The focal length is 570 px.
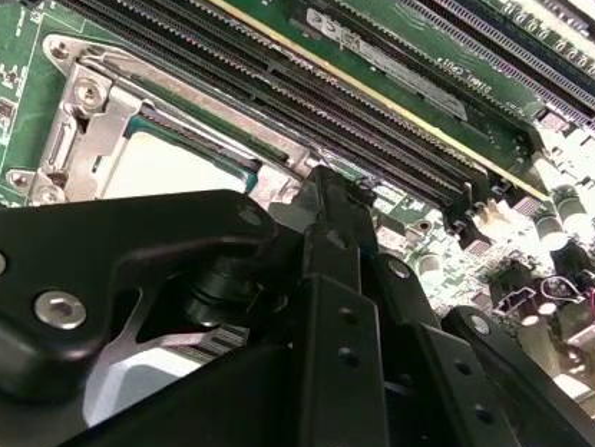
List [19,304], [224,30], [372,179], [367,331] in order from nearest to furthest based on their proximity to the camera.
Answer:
[19,304] → [367,331] → [224,30] → [372,179]

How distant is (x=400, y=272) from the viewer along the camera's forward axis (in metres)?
0.130

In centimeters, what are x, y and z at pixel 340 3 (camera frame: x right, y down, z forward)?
(1.1, -5.7, 14.6)

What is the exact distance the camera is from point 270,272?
0.114 metres

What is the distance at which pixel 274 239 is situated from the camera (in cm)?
11.6

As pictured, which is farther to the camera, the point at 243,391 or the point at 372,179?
the point at 372,179

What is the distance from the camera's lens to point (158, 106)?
166mm

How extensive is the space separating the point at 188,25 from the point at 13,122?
72 millimetres

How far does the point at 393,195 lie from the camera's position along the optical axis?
0.613 ft

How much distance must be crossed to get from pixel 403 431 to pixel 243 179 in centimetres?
11.0

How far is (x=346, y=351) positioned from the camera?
3.29 inches

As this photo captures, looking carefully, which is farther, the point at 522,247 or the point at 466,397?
the point at 522,247

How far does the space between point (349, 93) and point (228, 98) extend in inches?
1.38

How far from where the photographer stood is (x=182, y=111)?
16.8 centimetres

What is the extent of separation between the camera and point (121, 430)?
2.49 inches

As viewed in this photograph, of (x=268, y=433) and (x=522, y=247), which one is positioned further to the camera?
(x=522, y=247)

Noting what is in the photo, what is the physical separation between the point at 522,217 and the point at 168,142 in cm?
11.6

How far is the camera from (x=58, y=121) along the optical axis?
0.171 meters

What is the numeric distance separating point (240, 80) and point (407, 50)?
0.046 meters

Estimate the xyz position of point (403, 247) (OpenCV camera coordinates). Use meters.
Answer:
(0.037, 0.008, 0.200)

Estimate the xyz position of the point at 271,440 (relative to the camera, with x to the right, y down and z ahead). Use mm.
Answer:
(-3, 27, 71)

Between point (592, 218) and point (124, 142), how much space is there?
0.152 meters

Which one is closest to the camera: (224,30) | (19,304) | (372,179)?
(19,304)
